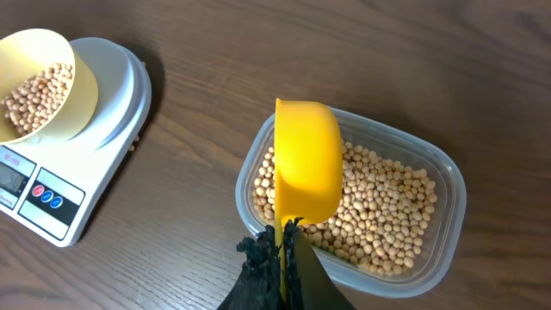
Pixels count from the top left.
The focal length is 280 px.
camera to pixel x=500, y=23 longer than camera to the yellow scoop seen at x=306, y=164?
Yes.
Would you say pixel x=103, y=252 sits under 60cm away from the camera?
Yes.
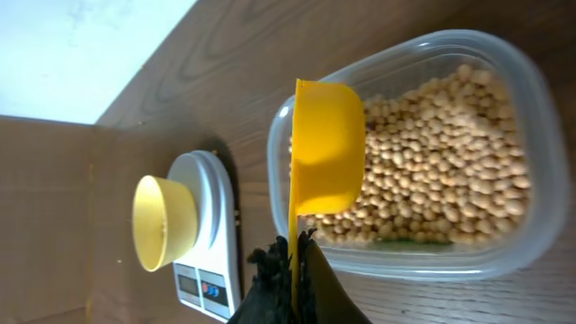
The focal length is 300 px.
camera to pixel x=61, y=54 longer than camera to pixel x=415, y=297?
Yes.
Would you say the tub seen at x=533, y=75 sits under 5.4cm away from the camera?
No.
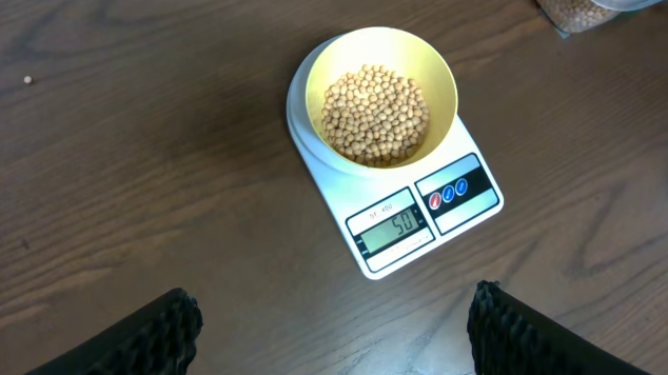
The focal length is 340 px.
camera to the scale seen at x=418, y=224 longer than camera to pixel x=542, y=60?
No.
Would you say the bowl seen at x=444, y=86 sits under 19cm away from the camera?
No.
